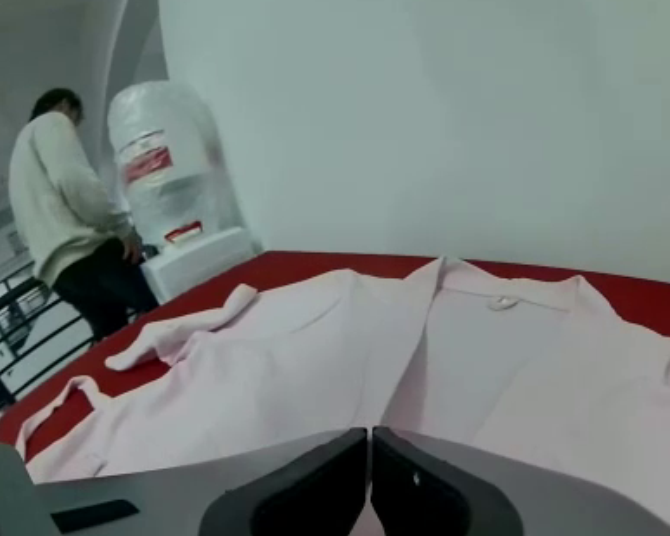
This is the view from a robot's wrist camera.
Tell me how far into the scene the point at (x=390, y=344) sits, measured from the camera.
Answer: Roughly 22.1cm from the viewpoint.
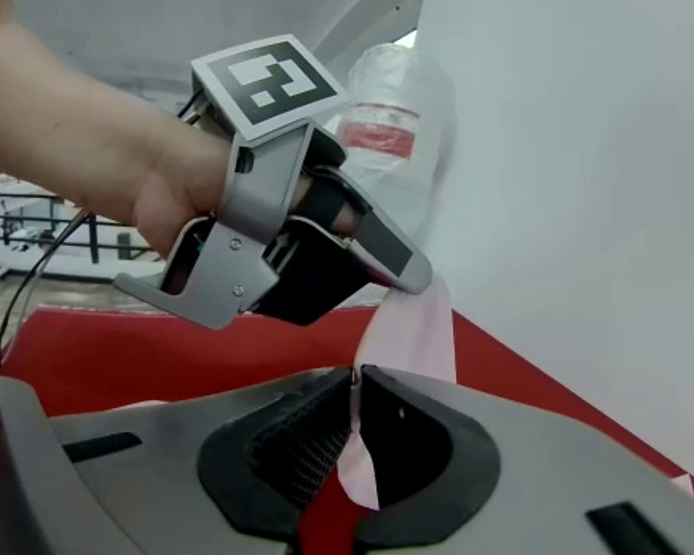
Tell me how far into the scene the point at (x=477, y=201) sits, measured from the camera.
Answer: Roughly 47.9cm from the viewpoint.
